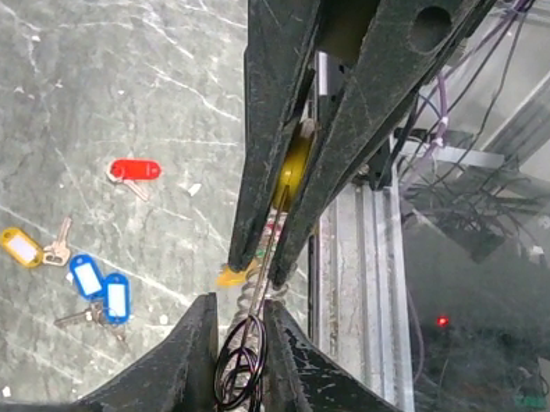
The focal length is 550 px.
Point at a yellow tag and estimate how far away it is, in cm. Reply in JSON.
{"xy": [14, 240], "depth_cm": 50.3}
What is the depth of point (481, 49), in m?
0.769
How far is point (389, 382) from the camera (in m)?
0.500
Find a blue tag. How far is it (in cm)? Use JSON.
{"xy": [85, 272], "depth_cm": 49.8}
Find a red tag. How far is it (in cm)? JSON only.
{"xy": [131, 170], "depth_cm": 55.6}
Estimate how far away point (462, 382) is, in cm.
51.4
